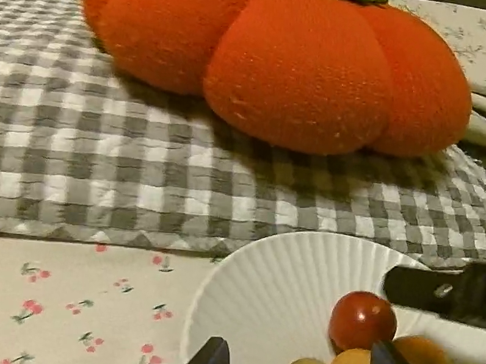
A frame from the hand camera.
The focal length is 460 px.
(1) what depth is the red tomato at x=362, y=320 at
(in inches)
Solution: About 9.5 inches.
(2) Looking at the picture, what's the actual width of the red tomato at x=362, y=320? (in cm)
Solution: The red tomato at x=362, y=320: about 3.6 centimetres.
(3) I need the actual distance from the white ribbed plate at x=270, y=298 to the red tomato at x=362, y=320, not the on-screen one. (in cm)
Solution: approx 5.1 centimetres
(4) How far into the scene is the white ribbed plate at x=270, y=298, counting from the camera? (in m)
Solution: About 0.247 metres from the camera.
